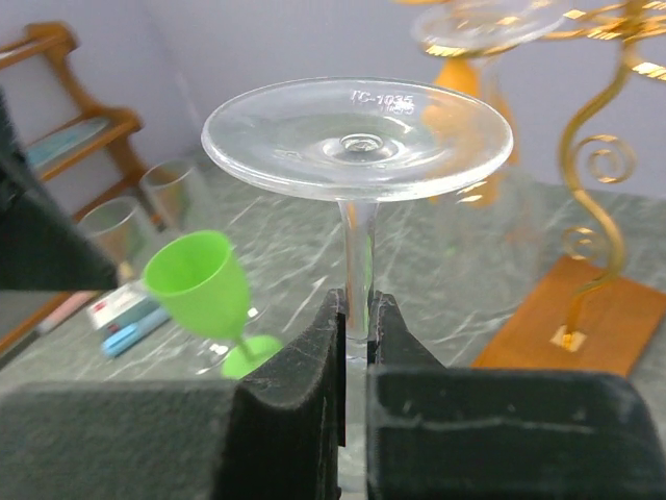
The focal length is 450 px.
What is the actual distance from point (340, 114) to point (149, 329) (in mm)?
560

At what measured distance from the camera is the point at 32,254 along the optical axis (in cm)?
22.7

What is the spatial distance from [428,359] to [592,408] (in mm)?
58

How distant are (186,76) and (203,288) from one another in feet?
2.297

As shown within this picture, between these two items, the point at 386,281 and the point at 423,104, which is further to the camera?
the point at 386,281

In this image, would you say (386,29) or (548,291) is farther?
(386,29)

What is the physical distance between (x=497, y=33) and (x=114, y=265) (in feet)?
0.676

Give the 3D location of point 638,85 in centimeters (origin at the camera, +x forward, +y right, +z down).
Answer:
(49.1, 36.0, -19.4)

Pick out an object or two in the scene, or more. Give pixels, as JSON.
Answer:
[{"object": "green glass", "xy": [200, 285]}]

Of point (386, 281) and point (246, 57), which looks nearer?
point (386, 281)

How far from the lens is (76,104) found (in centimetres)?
82.3

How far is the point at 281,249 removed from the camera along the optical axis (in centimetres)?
68.2

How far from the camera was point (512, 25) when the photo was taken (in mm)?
196

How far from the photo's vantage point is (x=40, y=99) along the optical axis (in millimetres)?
780

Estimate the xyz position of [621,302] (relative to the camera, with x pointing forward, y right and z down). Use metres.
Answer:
(0.438, 0.301, 0.055)

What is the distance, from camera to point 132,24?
882 mm

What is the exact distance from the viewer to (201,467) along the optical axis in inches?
1.23

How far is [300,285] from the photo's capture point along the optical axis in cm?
61.2
